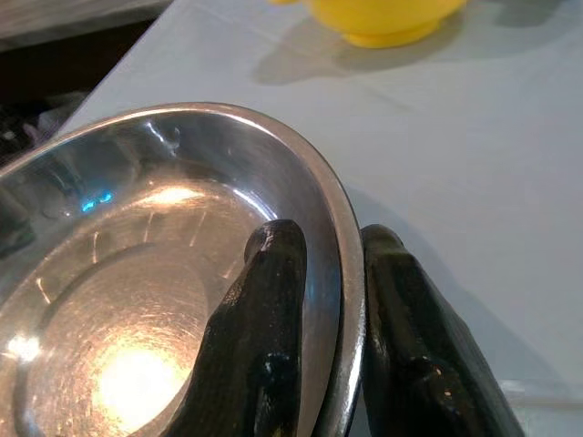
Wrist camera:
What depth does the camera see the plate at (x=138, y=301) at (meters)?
about 0.14 m
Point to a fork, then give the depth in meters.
no fork visible
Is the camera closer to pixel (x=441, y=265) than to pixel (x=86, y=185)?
yes
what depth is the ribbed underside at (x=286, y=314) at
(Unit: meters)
no ribbed underside visible
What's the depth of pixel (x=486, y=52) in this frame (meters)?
about 0.17 m
